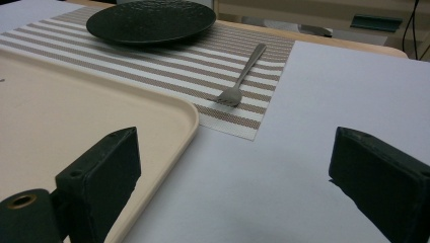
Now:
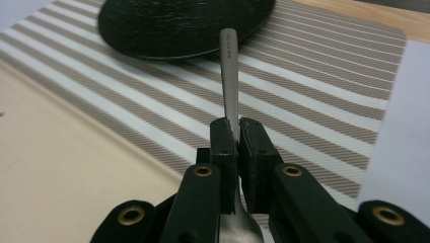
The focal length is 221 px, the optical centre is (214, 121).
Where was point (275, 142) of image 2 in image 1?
[216, 82]
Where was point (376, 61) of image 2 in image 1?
[278, 48]
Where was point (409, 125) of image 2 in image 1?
[295, 73]
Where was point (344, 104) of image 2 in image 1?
[258, 66]
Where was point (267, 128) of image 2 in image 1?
[210, 77]
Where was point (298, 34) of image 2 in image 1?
[230, 37]
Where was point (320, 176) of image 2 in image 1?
[244, 95]
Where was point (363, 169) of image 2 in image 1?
[270, 91]
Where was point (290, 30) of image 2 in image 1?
[225, 36]
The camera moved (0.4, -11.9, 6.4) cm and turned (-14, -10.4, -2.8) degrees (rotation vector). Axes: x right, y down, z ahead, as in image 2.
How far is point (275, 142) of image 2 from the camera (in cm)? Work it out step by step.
Match in image 1: (216, 82)
Lens distortion: small
Without the rotation = (216, 82) rotated by (14, 10.4, 2.8) degrees = (262, 22)
Parallax in y = 22 - 142 = -120 px
Pixels from centre = 22 - 121 = -99 px
Depth = (focal length · move down - pixels from centre · move ahead) / parallax = (221 · (-11.9) - (-99) · 6.4) / (-120) = (-2629.9 - (-633.6)) / (-120) = -1996.3 / (-120) = 16.6 cm
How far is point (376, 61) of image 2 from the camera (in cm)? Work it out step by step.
Match in image 1: (278, 48)
Lens distortion: small
Without the rotation = (278, 48) rotated by (14, 10.4, 2.8) degrees = (342, -23)
Parallax in y = -23 - 61 = -84 px
Pixels from centre = -23 - 121 = -144 px
Depth = (focal length · move down - pixels from centre · move ahead) / parallax = (221 · (-11.9) - (-144) · 6.4) / (-84) = (-2629.9 - (-921.6)) / (-84) = -1708.3 / (-84) = 20.3 cm
